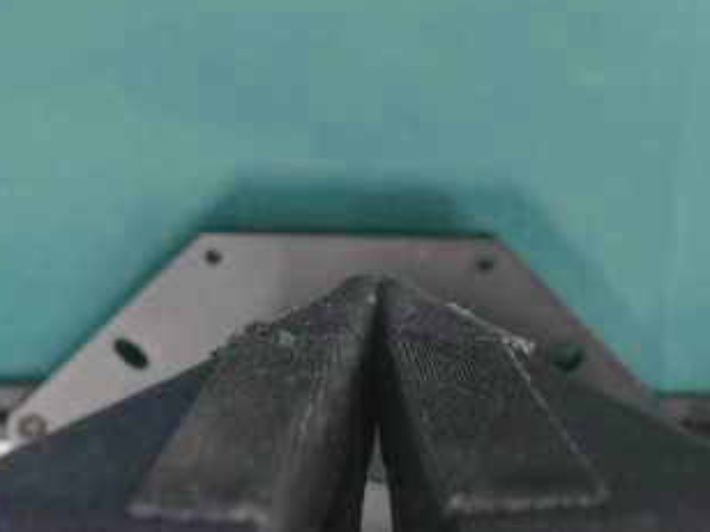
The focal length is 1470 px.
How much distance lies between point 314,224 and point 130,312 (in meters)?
0.062

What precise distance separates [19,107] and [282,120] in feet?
0.255

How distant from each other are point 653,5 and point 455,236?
0.088 metres

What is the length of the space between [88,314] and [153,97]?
2.87 inches

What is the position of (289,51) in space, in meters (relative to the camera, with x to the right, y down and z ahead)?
(-0.019, -0.062, 0.427)

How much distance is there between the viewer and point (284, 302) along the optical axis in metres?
0.440

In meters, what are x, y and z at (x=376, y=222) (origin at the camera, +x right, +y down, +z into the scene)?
(0.007, -0.013, 0.446)

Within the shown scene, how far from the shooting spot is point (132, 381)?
1.469 feet

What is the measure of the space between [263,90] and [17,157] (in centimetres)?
7.7

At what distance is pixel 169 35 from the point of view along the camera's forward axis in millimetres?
425

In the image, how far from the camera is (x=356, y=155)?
0.438 metres

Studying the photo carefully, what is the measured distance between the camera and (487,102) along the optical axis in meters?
0.433

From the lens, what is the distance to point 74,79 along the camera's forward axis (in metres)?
0.430

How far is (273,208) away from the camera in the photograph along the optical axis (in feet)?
1.458

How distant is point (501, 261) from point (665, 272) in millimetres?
54

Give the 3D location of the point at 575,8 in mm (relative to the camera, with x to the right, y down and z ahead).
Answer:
(63, -74, 422)

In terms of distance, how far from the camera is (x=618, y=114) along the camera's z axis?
0.434 metres

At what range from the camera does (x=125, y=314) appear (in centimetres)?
44.2
